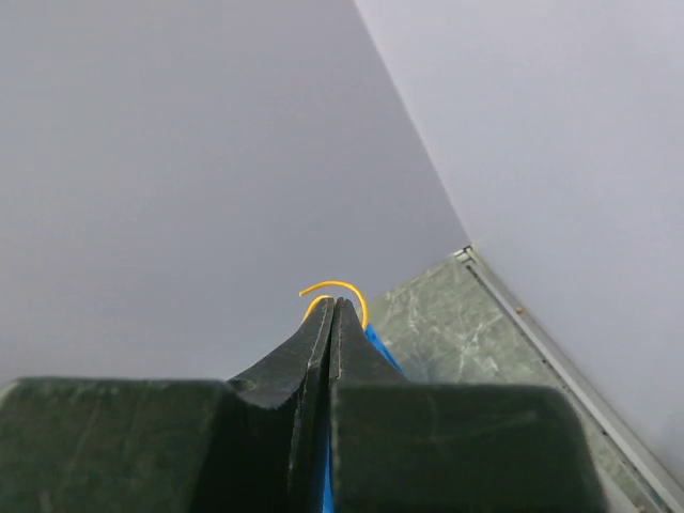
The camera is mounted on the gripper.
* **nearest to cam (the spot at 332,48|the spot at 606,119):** The spot at 606,119
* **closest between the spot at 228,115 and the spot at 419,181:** The spot at 228,115
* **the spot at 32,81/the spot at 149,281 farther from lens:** The spot at 149,281
